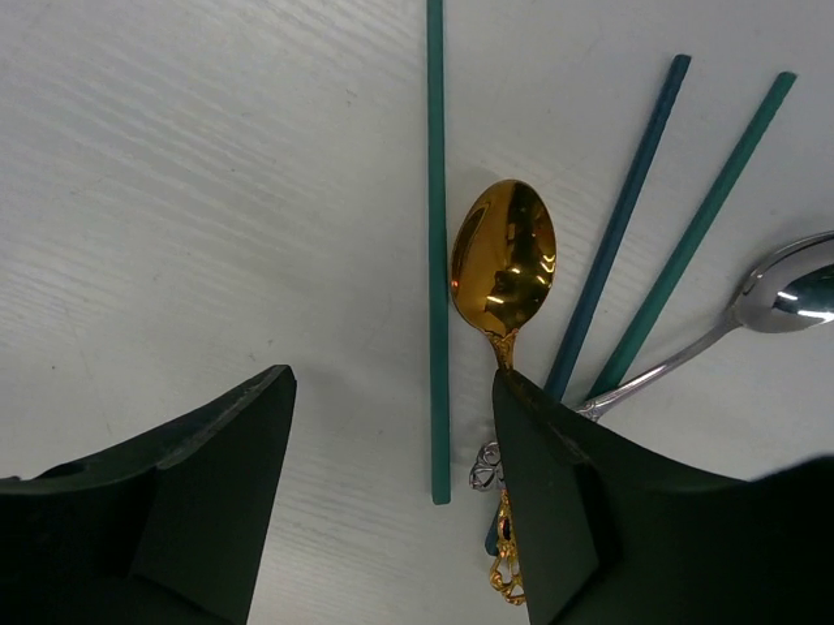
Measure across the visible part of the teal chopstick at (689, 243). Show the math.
Actual size ≈ 11.8 cm
Edge pixels: (601, 392), (791, 73)
Apparent size = sqrt((791 - 601)^2 + (392 - 73)^2) = 371 px
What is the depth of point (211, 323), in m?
0.167
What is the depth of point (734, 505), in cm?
4.3
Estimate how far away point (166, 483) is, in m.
0.074
